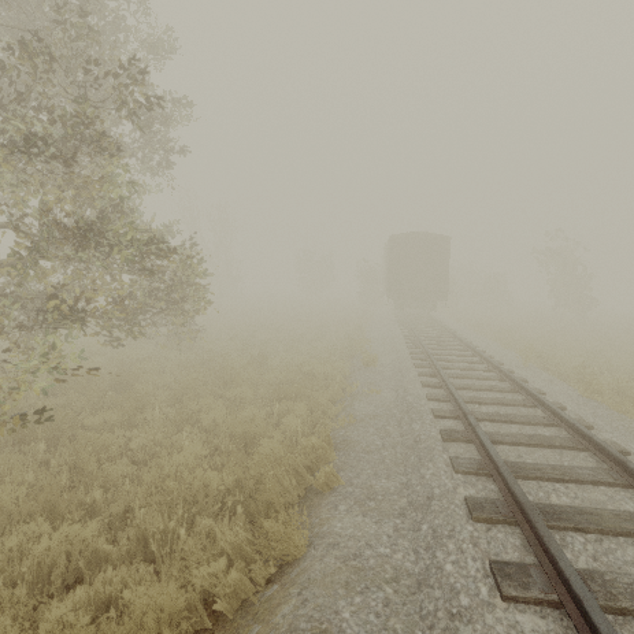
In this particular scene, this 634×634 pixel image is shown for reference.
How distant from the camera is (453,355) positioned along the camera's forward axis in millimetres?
13267

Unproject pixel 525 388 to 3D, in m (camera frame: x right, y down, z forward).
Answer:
(4.17, 1.40, 8.71)

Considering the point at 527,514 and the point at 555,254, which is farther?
the point at 555,254

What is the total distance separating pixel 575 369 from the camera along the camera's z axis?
11.6 metres

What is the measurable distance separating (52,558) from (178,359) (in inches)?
318

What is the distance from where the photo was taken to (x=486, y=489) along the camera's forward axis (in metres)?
4.91

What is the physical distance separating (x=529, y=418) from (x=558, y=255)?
28.3 m

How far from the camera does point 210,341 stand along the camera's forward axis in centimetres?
1571

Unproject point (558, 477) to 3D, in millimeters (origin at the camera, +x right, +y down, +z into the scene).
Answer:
(2808, 1846, 5124)

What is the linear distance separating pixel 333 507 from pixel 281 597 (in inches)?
48.6

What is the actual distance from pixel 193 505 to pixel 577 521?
13.8 feet

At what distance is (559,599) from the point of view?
3.20 metres

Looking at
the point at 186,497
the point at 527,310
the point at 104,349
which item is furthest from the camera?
the point at 527,310

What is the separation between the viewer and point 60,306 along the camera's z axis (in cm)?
658

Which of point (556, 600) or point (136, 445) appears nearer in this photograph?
point (556, 600)

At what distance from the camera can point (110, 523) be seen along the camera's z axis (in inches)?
203

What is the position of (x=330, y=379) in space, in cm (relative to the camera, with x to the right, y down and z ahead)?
(38, 160, 1150)

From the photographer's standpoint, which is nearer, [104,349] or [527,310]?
[104,349]

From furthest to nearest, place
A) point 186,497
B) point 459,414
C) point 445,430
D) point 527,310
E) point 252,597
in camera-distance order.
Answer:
point 527,310 → point 459,414 → point 445,430 → point 186,497 → point 252,597

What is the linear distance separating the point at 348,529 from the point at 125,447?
4589 mm

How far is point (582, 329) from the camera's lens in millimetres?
25437

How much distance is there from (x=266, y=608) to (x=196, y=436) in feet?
13.7
